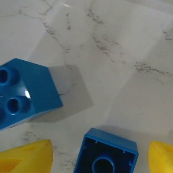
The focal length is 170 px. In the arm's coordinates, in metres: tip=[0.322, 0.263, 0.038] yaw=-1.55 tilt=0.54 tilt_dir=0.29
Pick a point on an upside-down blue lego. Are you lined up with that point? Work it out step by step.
Upside-down blue lego: at (104, 163)
Going straight down, the gripper lands at: (102, 146)
Gap right in the image ≈ 0.002 m
Gap up in the image ≈ -0.011 m
Image right, in the arm's axes = (cos(yaw), sin(yaw)) = (cos(-1.55), sin(-1.55)) = (0.021, -1.000)
Image up, in the arm's axes = (-sin(yaw), cos(yaw)) = (1.000, 0.021)
Move = gap right · image right + gap up · image up = 0.002 · (0.021, -1.000) + (-0.011) · (1.000, 0.021) = (-0.011, -0.002) m
New position = tip + move = (0.322, 0.263) + (-0.011, -0.002) = (0.311, 0.261) m
Distance to move = √((-0.011)² + (-0.002)²) = 0.011 m
Lined up (within 0.02 m)? 0.011 < 0.02, so yes
